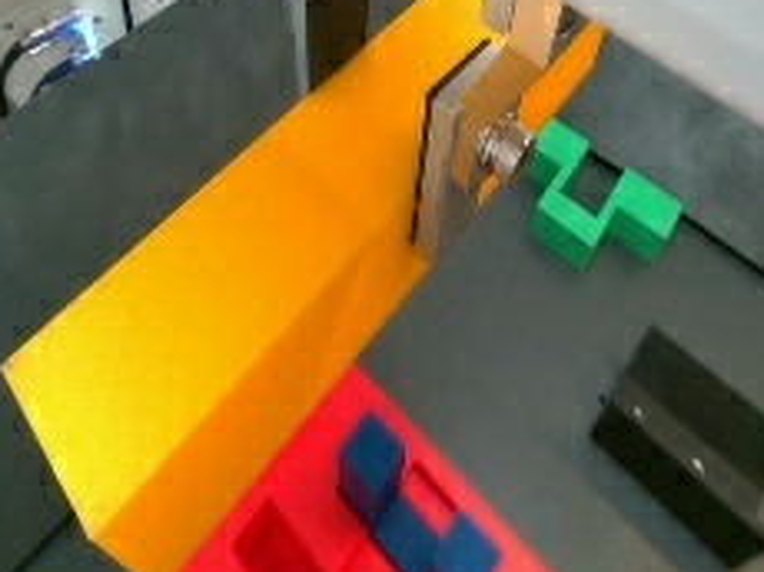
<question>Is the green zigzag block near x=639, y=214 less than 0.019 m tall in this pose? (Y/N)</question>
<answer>N</answer>
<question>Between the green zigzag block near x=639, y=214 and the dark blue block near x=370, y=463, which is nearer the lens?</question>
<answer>The nearer one is the dark blue block.</answer>
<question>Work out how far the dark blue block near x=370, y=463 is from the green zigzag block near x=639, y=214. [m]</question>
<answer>My estimate is 0.358 m.</answer>
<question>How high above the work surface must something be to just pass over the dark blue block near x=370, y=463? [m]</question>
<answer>It reaches 0.108 m.</answer>
